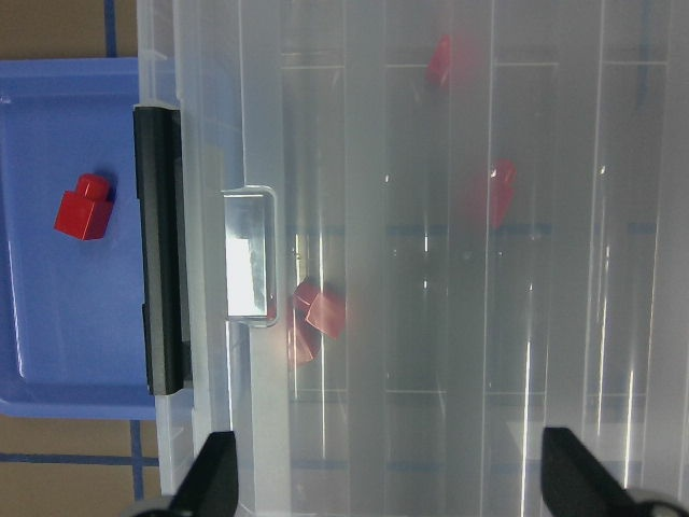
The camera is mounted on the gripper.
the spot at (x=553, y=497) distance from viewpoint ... 0.14 m
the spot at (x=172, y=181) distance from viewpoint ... 0.30 m
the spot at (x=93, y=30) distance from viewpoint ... 0.46 m
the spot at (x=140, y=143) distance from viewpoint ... 0.29 m
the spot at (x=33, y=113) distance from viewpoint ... 0.47 m
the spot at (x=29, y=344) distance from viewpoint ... 0.49 m
